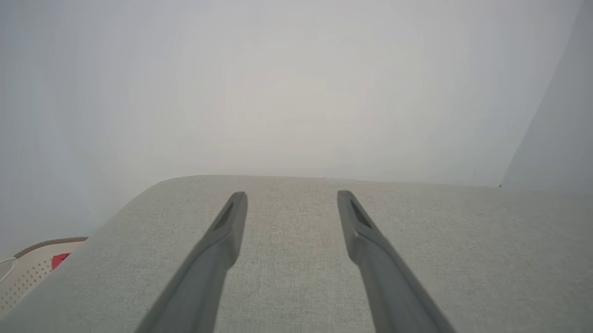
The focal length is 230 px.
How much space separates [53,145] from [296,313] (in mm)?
715

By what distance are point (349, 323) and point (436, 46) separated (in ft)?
1.629

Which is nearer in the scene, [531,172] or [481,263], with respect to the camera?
[481,263]

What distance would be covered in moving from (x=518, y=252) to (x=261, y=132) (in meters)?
0.469

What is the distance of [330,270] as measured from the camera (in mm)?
247

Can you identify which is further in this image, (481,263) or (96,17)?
(96,17)

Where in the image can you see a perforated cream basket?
(32, 268)

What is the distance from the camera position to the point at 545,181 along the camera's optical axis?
0.512m

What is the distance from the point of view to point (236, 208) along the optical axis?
8.9 centimetres

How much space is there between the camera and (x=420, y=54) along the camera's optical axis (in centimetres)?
44.4

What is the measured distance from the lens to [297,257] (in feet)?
0.859

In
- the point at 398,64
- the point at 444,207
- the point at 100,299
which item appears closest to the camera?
the point at 100,299

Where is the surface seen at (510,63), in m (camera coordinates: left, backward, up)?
(-0.449, -0.447, 0.202)

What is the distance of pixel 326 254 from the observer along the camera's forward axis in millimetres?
264

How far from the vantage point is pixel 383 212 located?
1.069 ft

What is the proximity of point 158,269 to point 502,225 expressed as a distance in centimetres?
44.3

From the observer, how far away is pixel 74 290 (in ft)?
0.784

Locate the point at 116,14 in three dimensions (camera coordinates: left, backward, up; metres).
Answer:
(0.347, -0.422, 0.285)
